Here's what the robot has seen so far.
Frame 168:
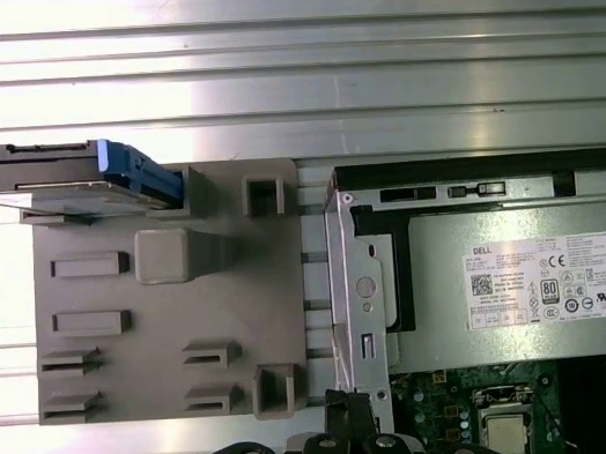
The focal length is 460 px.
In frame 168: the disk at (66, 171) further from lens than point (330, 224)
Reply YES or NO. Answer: NO.
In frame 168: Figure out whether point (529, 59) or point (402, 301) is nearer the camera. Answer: Point (402, 301).
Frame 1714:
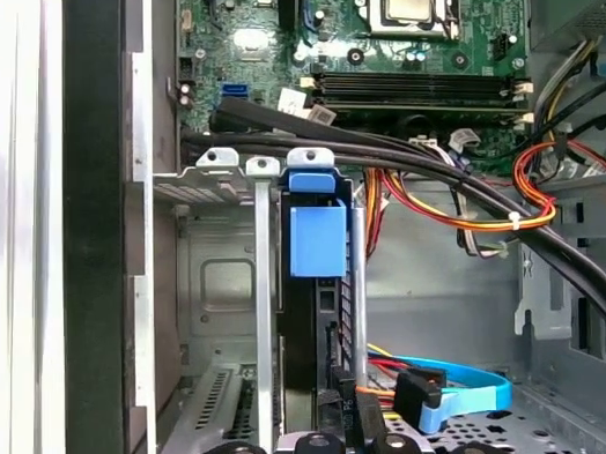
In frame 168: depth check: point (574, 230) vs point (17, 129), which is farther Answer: Point (17, 129).
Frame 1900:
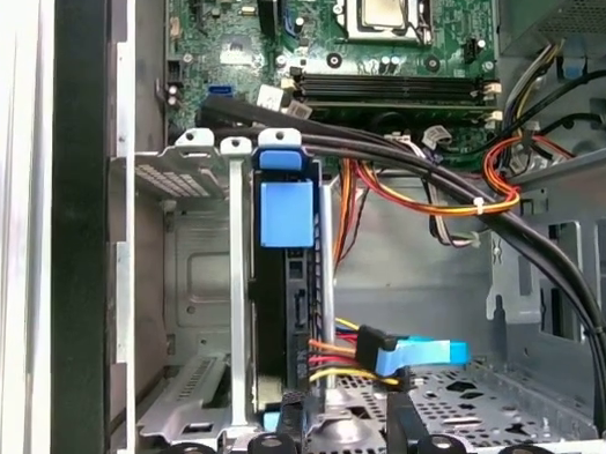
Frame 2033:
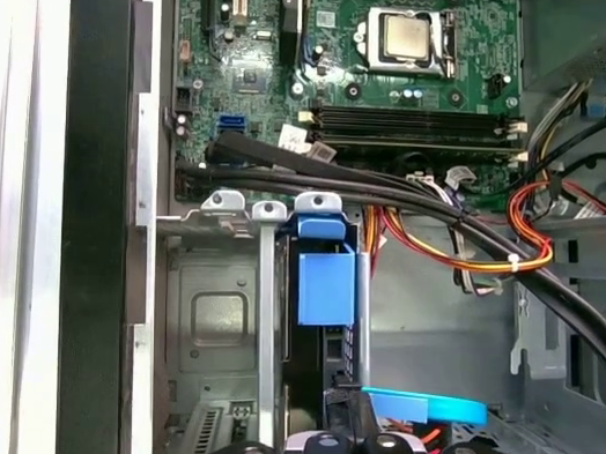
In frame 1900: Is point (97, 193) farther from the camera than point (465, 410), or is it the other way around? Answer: Point (465, 410).
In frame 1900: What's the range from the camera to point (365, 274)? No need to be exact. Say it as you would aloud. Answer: Thirty-four centimetres.
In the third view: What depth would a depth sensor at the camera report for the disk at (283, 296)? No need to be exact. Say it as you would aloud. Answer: Nineteen centimetres.
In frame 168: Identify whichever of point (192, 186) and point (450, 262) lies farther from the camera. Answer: Point (192, 186).
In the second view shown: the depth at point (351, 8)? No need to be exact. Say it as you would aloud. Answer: Thirty-two centimetres.
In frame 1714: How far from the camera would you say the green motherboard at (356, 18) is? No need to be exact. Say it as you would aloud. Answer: Thirty-two centimetres.
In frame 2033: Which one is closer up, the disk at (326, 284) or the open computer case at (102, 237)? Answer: The open computer case.
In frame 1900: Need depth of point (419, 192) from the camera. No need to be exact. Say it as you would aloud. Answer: Thirty-five centimetres.
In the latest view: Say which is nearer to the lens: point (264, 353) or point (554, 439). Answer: Point (264, 353).
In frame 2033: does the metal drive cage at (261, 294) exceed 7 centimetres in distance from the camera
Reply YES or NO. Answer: YES.
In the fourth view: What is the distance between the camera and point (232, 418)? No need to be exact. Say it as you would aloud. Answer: Twenty-seven centimetres.
